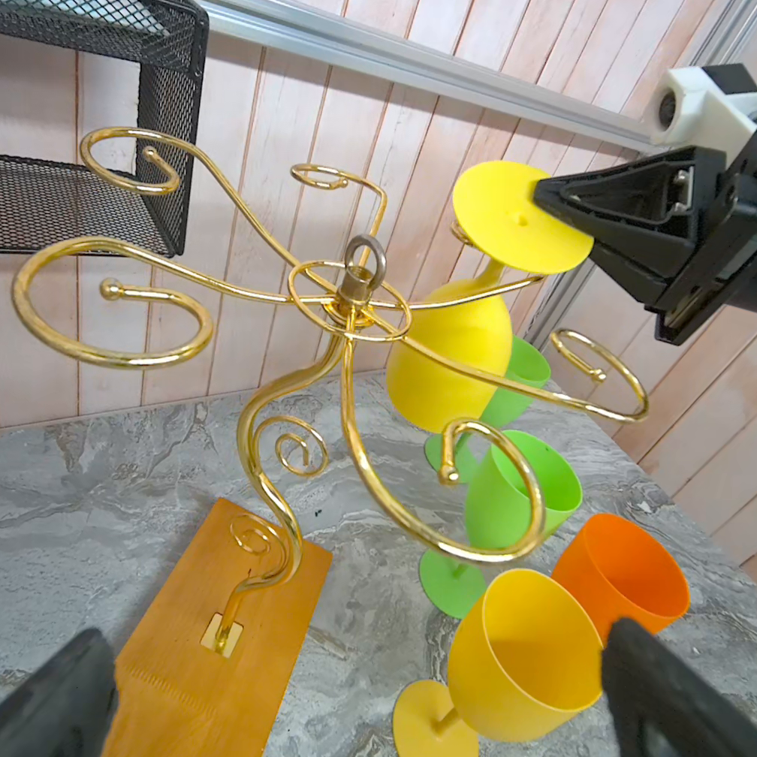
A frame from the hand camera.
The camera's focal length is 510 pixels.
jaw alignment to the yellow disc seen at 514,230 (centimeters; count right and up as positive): (8, 3)
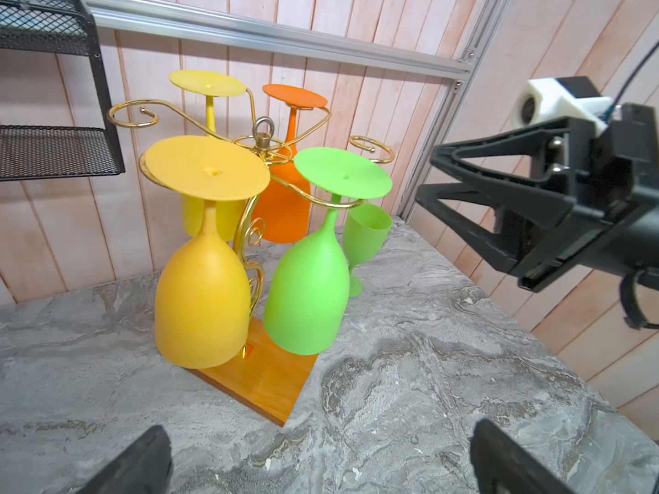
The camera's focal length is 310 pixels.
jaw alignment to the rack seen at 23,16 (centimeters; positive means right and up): (-22, 14)
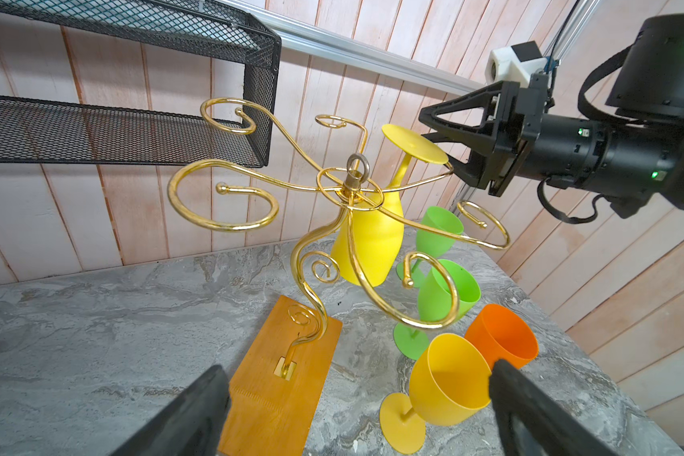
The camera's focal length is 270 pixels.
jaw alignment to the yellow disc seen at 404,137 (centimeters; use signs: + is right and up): (5, 4)
